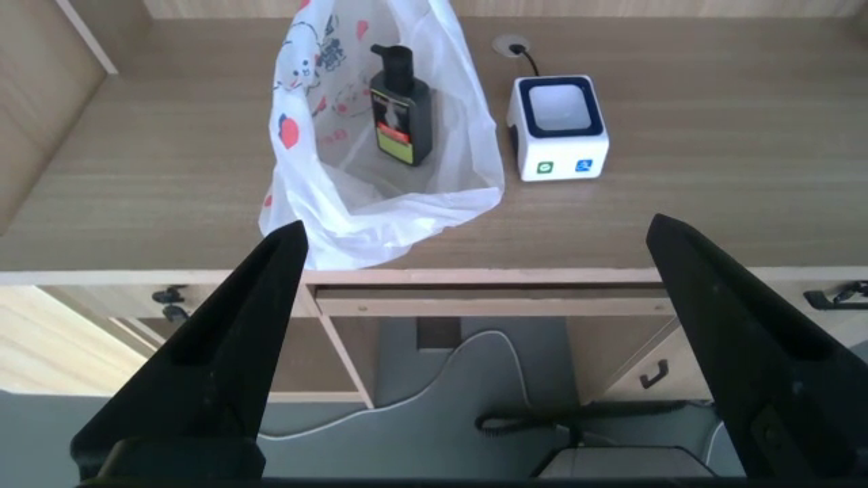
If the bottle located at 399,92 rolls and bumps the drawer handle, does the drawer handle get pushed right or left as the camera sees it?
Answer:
Right.
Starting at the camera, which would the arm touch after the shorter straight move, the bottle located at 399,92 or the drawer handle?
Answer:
The bottle.
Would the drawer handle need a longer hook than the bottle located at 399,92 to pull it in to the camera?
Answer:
Yes.
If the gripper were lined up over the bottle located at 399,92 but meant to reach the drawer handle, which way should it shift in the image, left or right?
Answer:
Right.
